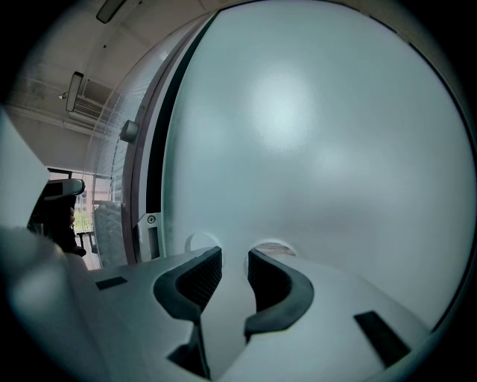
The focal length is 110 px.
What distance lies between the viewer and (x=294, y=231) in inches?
4.80

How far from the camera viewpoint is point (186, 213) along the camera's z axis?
13.9 centimetres

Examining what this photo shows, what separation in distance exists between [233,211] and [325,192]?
11.4 cm

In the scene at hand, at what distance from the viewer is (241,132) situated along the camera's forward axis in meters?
0.130

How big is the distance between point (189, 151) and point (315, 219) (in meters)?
0.183

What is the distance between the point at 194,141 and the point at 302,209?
16.3 centimetres

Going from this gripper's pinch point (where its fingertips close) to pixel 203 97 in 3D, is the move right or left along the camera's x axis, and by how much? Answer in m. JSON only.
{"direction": "left", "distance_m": 0.045}

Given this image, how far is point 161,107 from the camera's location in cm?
12.0

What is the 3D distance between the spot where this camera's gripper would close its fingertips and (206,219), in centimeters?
4.8

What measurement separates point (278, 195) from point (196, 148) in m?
0.118

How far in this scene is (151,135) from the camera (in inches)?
4.46

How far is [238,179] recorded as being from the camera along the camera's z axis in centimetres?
13.1

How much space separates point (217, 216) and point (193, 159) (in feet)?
0.257

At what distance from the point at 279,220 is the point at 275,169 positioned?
59 mm

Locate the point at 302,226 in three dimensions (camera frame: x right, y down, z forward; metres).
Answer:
(0.077, 0.041, 0.120)

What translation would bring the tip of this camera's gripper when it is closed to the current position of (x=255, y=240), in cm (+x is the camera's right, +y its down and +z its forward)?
(2.8, 0.5, 2.2)

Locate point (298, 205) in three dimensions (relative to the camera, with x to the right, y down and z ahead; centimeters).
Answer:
(7.0, 1.6, 12.2)

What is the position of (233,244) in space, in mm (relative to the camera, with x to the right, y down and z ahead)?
(-6, 66, 131)

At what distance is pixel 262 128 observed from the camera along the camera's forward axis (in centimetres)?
13.2

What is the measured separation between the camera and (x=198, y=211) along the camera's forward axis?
0.137 metres

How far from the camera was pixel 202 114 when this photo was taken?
141 mm
